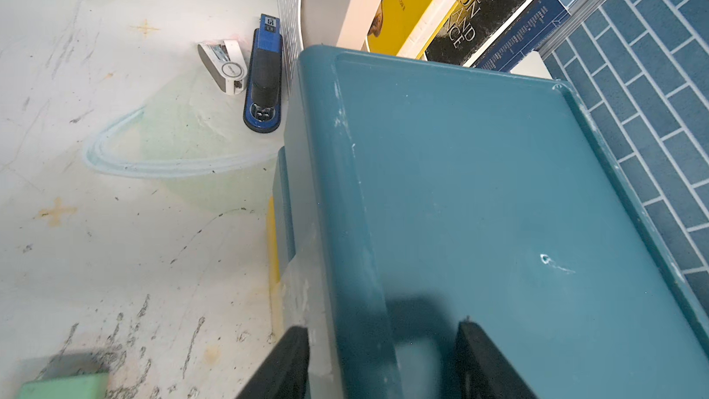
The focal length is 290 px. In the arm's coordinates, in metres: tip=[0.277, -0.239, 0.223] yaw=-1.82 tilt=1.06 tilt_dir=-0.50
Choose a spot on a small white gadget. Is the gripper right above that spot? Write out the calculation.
Small white gadget: at (223, 65)
Spot straight below the gripper: (382, 325)
Gap right in the picture ≈ -0.116 m
Gap up in the picture ≈ 0.257 m
Picture right, in the arm's axes = (cos(yaw), sin(yaw)) = (cos(-1.82), sin(-1.82)) = (-0.247, -0.969)
Picture up, in the arm's axes = (-sin(yaw), cos(yaw)) = (0.969, -0.247)
Move = gap right × picture right + gap up × picture up = -0.116 × (-0.247, -0.969) + 0.257 × (0.969, -0.247) = (0.278, 0.049) m
New position = tip + move = (0.277, -0.239) + (0.278, 0.049) = (0.555, -0.190) m
Length of the move = √(0.278² + 0.049²) = 0.282 m
Lined up (within 0.02 m)? 0.282 ≥ 0.02, so no
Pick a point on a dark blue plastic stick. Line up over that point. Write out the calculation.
Dark blue plastic stick: at (264, 76)
Spot straight below the gripper: (382, 325)
Gap right in the picture ≈ -0.069 m
Gap up in the picture ≈ 0.239 m
Picture right, in the arm's axes = (cos(yaw), sin(yaw)) = (cos(-1.82), sin(-1.82)) = (-0.247, -0.969)
Picture up, in the arm's axes = (-sin(yaw), cos(yaw)) = (0.969, -0.247)
Move = gap right × picture right + gap up × picture up = -0.069 × (-0.247, -0.969) + 0.239 × (0.969, -0.247) = (0.249, 0.008) m
New position = tip + move = (0.277, -0.239) + (0.249, 0.008) = (0.526, -0.231) m
Length of the move = √(0.249² + 0.008²) = 0.249 m
Already lined up (within 0.02 m)? 0.249 ≥ 0.02, so no
